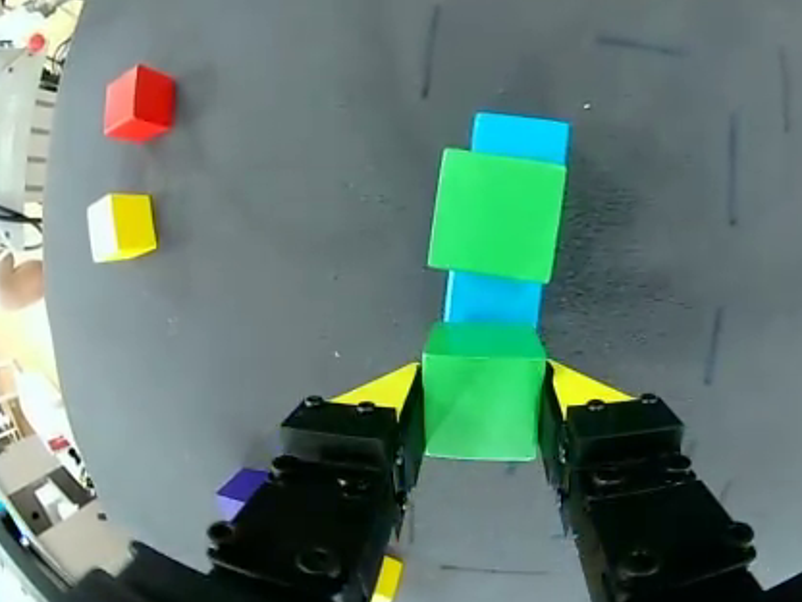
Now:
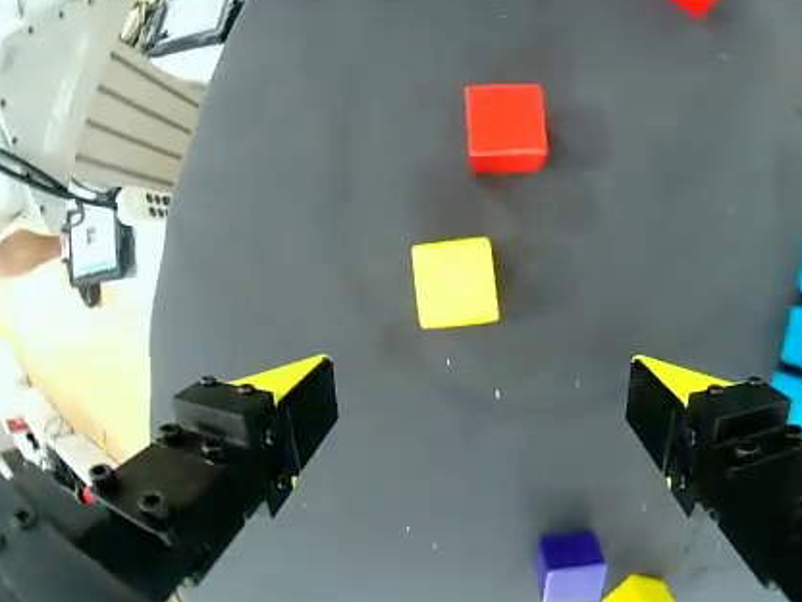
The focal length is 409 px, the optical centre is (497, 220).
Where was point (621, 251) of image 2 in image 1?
[224, 184]
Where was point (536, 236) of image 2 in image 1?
[173, 184]
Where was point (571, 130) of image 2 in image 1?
[195, 86]
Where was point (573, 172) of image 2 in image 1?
[193, 122]
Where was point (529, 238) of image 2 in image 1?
[169, 187]
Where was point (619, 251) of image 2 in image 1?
[223, 184]
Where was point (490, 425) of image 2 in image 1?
[175, 348]
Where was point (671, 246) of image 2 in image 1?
[265, 169]
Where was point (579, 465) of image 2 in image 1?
[238, 397]
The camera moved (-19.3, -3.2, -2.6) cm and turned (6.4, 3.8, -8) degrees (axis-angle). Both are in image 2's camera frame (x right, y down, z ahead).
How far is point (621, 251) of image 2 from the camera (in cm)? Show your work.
Match in image 1: (224, 184)
Lens distortion: too large to triangulate
Depth by eye ≈ 18.0 cm
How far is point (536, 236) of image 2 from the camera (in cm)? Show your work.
Match in image 1: (173, 184)
Lens distortion: too large to triangulate
Depth by eye ≈ 18.0 cm
